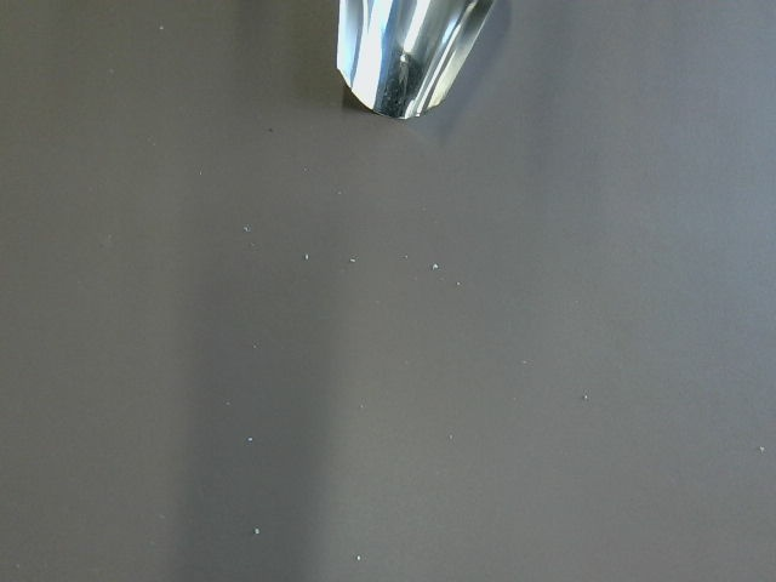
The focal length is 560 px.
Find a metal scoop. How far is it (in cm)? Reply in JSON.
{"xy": [403, 49], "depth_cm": 33.1}
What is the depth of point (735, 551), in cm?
33.9
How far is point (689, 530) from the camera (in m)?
0.34
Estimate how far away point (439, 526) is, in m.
0.35
